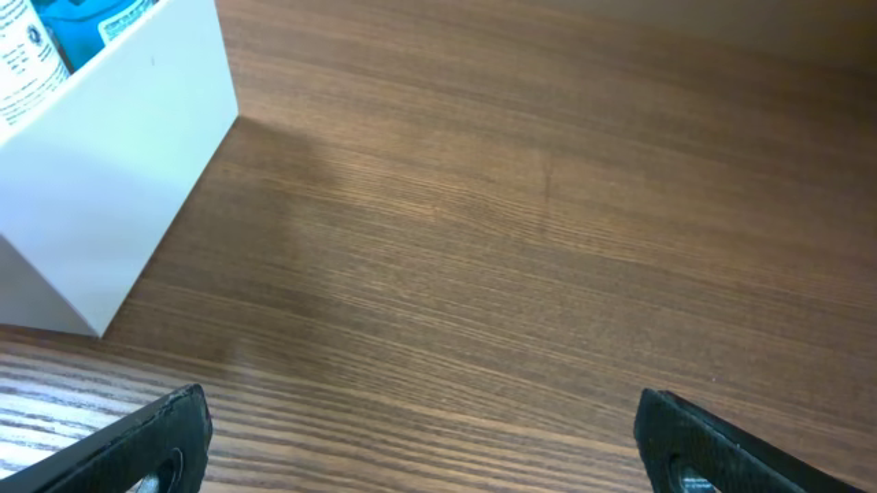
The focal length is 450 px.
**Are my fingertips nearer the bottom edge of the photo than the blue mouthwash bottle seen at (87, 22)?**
Yes.

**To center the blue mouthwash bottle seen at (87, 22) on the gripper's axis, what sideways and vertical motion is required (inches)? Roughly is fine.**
It's 7 in left and 3 in up in the gripper's frame.

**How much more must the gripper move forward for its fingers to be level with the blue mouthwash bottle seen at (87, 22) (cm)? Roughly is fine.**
Around 17 cm to go.

